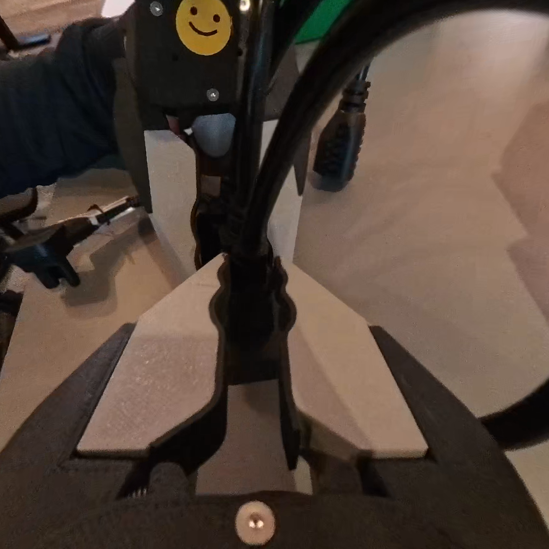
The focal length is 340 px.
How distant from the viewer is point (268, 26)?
10.2cm

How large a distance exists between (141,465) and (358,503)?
0.04 meters

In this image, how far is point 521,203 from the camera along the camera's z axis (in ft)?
0.79

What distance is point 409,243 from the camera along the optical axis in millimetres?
232

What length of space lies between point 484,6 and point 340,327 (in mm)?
69

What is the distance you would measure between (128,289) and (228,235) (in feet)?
0.40

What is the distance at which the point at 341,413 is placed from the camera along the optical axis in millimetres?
70

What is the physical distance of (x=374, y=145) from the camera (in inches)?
11.32

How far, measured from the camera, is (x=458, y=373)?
18.4cm

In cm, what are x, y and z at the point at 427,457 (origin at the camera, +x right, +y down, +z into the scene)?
(2.8, 3.5, 6.3)

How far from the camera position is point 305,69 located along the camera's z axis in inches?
3.02

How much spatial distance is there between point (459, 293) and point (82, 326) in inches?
9.68

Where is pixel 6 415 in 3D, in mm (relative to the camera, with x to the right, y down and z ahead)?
(-168, 89, 196)

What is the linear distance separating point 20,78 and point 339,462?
0.37 metres

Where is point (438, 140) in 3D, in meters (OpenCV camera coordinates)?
(0.128, -0.104, 0.282)

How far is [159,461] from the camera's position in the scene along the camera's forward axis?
0.06 metres

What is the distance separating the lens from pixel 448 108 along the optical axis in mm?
300
